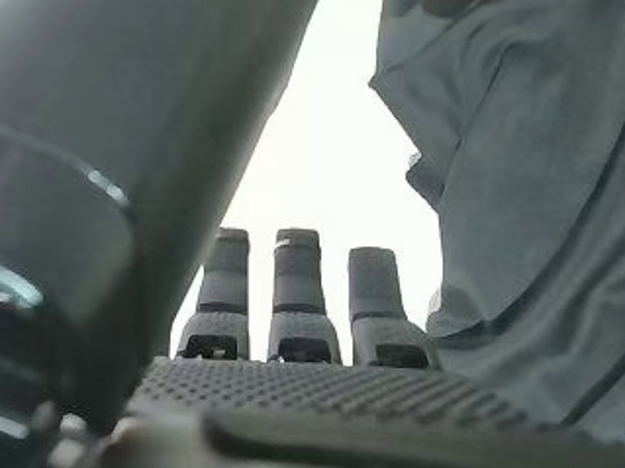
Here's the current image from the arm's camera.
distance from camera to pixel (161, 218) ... 1.9 inches.
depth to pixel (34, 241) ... 1.6 inches.
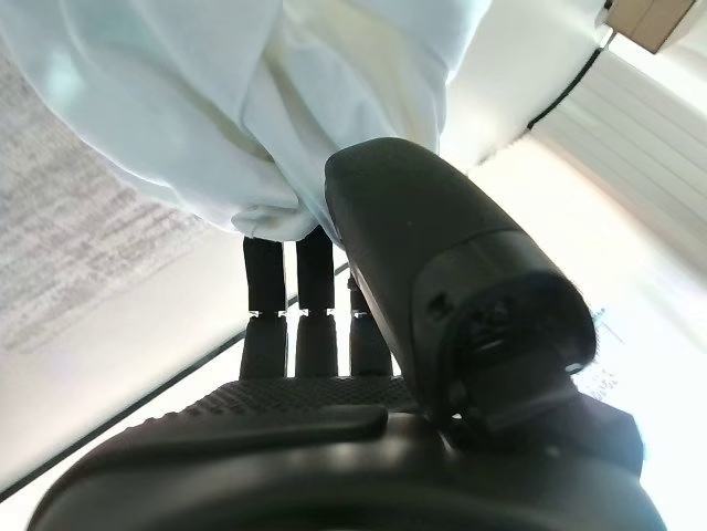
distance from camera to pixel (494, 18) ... 71.9 inches.
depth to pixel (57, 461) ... 63.2 inches.
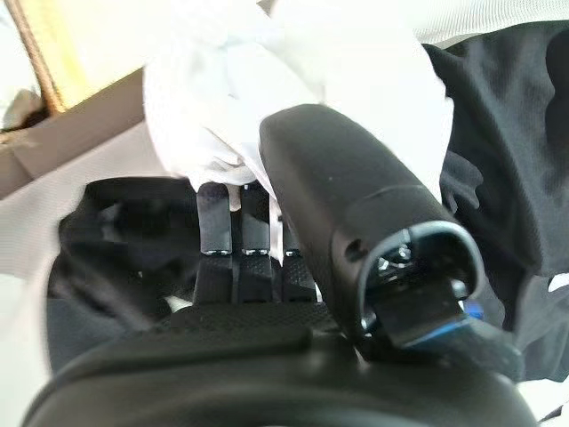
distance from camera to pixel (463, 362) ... 1.9 inches.
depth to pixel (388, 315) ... 2.0 inches.
